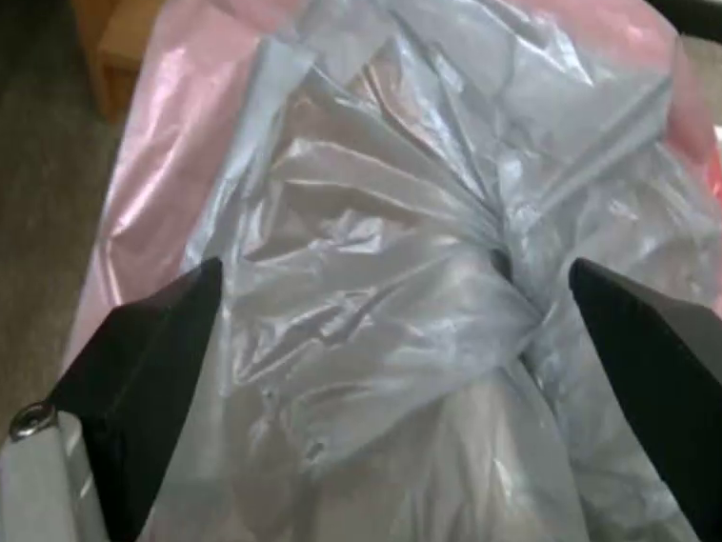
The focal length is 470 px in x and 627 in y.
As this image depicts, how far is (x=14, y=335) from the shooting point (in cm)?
36.8

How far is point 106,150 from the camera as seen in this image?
45.1cm

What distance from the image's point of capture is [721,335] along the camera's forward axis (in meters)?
0.089

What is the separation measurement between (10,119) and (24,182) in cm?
6.1

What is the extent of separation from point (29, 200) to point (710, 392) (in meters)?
0.496

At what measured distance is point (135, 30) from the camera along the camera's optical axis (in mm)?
439

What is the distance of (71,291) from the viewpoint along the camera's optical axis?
0.392 meters

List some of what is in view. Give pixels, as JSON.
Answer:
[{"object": "garbage bag", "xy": [391, 238]}]

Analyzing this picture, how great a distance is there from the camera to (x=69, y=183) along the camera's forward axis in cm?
43.0

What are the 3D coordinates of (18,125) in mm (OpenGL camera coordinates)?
(-331, 106, -442)

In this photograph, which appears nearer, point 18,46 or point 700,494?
point 700,494

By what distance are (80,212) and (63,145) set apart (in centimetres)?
6.4

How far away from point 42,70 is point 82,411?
51.2 centimetres

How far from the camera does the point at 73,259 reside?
402 mm

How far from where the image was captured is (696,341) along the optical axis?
0.287ft

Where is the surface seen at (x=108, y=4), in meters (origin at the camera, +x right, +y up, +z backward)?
(-0.236, 0.187, -0.429)
